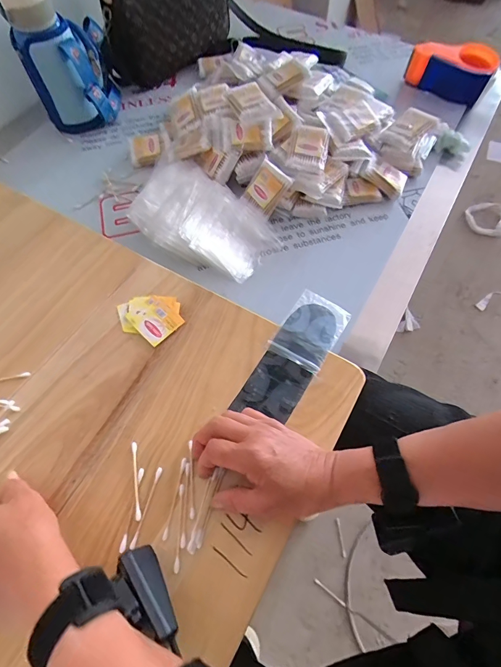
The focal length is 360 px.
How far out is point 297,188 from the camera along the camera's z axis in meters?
0.55

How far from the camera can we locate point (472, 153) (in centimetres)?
63.8

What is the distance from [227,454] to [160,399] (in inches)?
4.42

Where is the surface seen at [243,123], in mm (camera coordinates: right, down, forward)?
(-11, -312, 536)

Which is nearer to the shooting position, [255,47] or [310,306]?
[310,306]

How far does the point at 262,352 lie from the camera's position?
1.371ft

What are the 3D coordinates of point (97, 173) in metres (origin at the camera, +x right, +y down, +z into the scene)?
(-0.266, -0.279, 0.629)

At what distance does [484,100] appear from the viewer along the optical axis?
0.72 metres

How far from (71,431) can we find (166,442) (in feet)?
0.33

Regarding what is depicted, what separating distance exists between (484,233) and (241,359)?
112.6 cm

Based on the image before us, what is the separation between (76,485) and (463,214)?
1.30 metres

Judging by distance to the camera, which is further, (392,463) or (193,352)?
(193,352)

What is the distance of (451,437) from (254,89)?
21.77 inches

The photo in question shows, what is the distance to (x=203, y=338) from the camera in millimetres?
427

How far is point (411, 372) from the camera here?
953mm

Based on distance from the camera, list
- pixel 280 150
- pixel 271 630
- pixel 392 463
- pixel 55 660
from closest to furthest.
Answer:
1. pixel 55 660
2. pixel 392 463
3. pixel 280 150
4. pixel 271 630

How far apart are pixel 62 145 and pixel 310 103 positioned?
0.44m

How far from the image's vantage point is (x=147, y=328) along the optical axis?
428 mm

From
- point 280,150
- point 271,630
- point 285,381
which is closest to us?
point 285,381

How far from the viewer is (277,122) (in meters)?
0.55

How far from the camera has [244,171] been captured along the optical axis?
0.57m

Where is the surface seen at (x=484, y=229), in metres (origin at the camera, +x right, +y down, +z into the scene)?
(0.748, -0.335, 1.156)

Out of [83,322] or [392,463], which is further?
[83,322]
